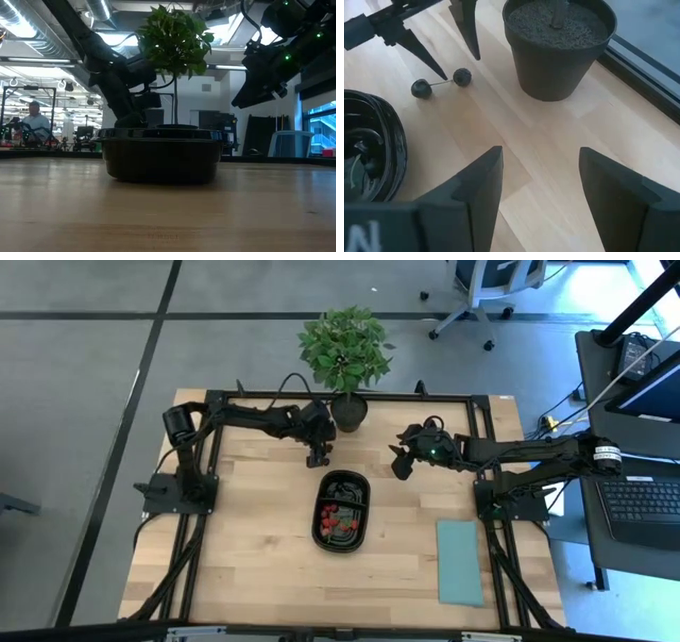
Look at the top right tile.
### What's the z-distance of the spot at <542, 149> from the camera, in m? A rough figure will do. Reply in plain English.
The spot at <542, 149> appears at a camera distance of 0.26 metres.

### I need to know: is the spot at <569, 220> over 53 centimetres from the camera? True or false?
false

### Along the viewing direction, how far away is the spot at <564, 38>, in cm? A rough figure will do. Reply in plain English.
From where the picture was taken, the spot at <564, 38> is about 25 centimetres away.

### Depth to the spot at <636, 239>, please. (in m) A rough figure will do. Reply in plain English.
The depth of the spot at <636, 239> is 0.06 metres.

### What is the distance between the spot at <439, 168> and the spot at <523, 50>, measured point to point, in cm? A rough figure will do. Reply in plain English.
Measured in 3D, the distance from the spot at <439, 168> to the spot at <523, 50> is 15 centimetres.

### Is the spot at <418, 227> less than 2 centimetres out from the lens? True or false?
false

